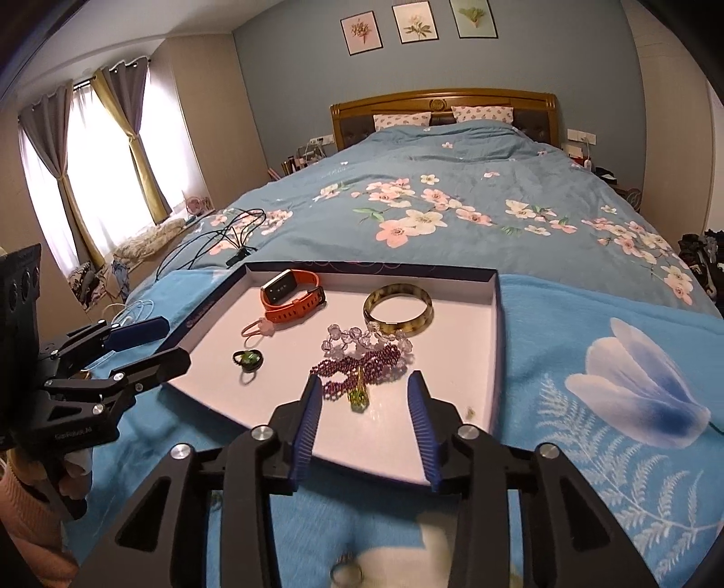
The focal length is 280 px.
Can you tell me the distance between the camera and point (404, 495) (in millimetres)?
130

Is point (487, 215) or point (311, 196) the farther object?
point (311, 196)

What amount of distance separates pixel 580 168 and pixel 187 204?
2.96 metres

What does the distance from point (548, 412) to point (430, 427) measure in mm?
121

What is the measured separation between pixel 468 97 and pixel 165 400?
221.6cm

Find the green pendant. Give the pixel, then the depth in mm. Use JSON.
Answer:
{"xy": [359, 395], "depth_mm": 186}

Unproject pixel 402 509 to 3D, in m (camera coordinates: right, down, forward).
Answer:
(0.021, 0.107, 0.124)

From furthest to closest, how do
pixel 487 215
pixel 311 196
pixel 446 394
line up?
pixel 311 196 → pixel 487 215 → pixel 446 394

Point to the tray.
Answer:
[494,317]

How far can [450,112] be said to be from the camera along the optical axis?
5.008 ft

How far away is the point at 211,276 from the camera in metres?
0.40

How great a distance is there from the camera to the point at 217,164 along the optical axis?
6.619 feet

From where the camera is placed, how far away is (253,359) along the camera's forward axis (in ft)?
0.75

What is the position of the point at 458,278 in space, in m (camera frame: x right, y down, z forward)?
(0.086, -0.031, 0.240)

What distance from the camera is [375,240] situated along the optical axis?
48.8cm

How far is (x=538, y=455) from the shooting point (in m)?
0.06

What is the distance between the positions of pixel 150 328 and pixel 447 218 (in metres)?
0.53

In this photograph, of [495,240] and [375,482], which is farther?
[495,240]

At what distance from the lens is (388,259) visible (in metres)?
0.46
